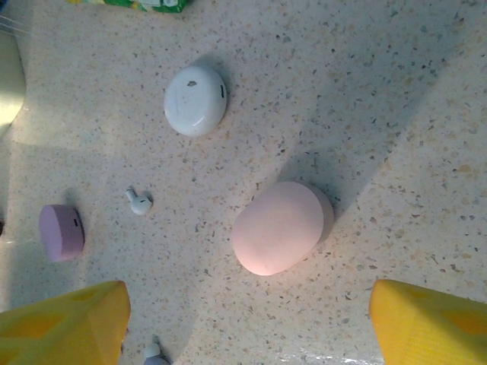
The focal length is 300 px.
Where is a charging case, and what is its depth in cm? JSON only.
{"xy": [195, 100], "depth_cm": 19.7}
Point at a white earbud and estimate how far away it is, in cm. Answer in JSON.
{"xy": [141, 204], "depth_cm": 24.3}
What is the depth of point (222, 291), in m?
0.21
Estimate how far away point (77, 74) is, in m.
0.32
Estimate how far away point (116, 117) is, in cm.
27.8
